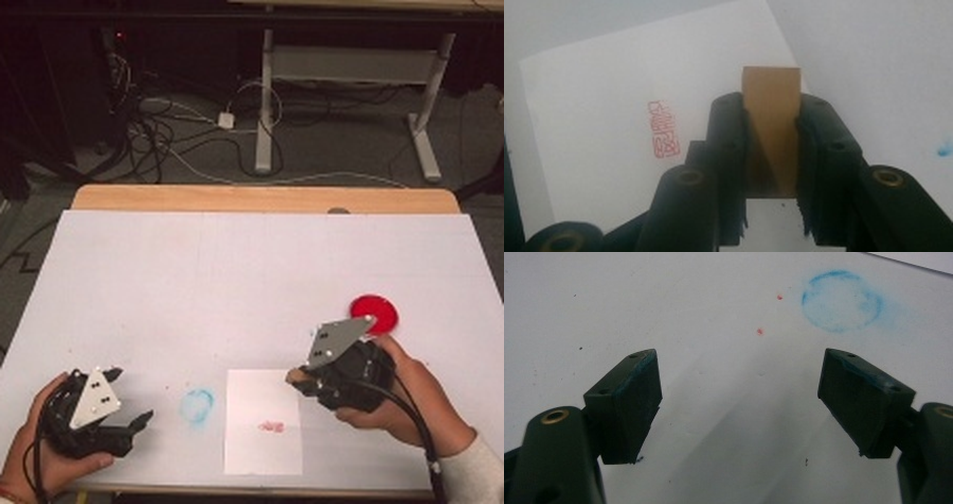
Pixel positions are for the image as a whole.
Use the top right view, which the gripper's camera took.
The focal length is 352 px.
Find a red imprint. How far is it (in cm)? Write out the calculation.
Position in the image: (661, 131)
Edge pixels: (660, 100), (667, 156)
Apparent size = √((667 − 660)² + (156 − 100)²) = 56 px
True size ≈ 3.1 cm
Depth = focal length × true size / apparent size = 352 × 3.1 / 56 = 19.5 cm
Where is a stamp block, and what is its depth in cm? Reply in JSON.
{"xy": [771, 126], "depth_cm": 9.9}
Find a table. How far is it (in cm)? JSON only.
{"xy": [923, 16], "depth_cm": 23.1}
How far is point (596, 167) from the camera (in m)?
0.178
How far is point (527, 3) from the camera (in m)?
0.203
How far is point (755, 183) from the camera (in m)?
0.099
